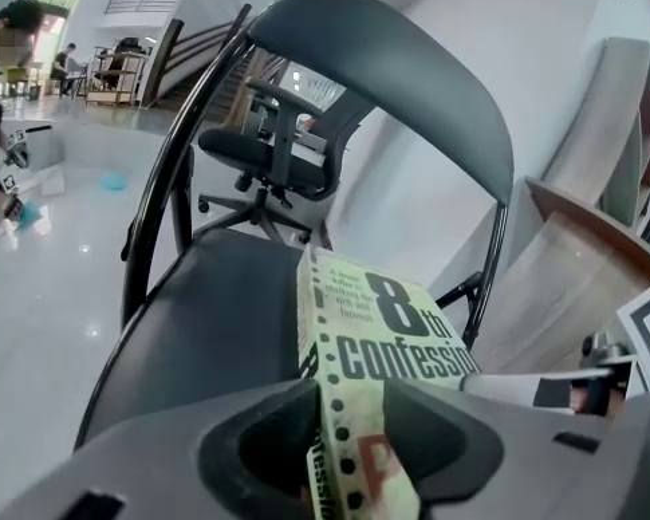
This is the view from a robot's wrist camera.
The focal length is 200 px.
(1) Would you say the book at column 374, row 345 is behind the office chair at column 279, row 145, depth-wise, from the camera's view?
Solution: no
